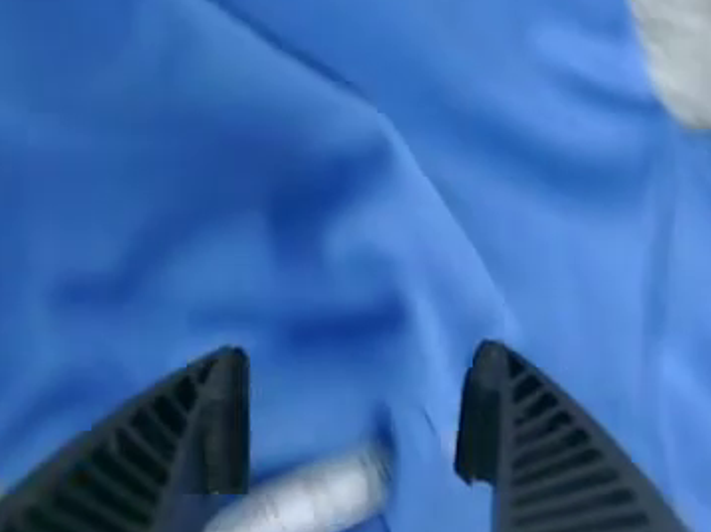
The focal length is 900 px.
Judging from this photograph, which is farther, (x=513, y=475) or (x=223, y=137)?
(x=223, y=137)

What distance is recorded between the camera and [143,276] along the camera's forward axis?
20.4 centimetres

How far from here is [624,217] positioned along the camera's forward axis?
210mm

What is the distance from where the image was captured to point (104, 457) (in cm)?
10.2

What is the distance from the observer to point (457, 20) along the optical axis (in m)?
0.203

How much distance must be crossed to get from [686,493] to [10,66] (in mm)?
179

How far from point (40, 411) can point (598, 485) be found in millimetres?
140

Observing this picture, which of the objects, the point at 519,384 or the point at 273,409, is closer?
the point at 519,384

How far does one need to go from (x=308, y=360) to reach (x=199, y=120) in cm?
5.9

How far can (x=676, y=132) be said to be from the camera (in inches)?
8.35

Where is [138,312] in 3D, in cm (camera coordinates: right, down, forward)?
(-4.9, 1.0, 20.4)

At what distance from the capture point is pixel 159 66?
200 millimetres

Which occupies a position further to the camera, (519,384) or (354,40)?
(354,40)

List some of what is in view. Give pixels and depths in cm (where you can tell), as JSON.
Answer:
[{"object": "white trim band", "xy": [288, 513]}, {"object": "blue shirt", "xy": [209, 68], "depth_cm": 20.0}]

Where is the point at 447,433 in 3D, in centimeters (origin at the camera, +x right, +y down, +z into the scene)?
(2.0, 3.6, 19.9)

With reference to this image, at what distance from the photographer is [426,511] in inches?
7.82

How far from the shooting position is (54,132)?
20.0cm
